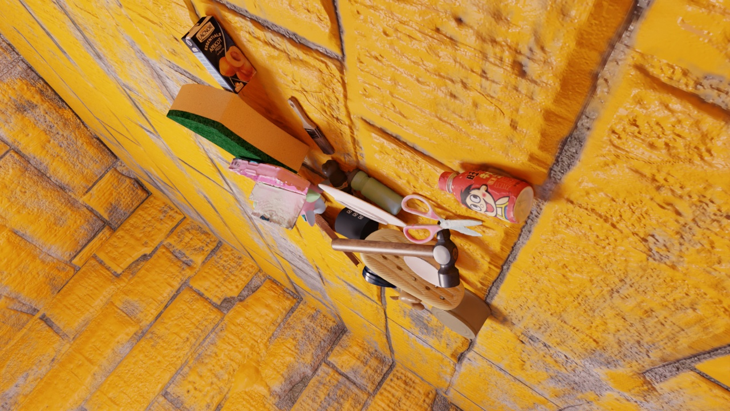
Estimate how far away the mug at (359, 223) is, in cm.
124.8
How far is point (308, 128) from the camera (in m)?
1.011
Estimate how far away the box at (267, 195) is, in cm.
108.1
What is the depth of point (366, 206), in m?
1.093
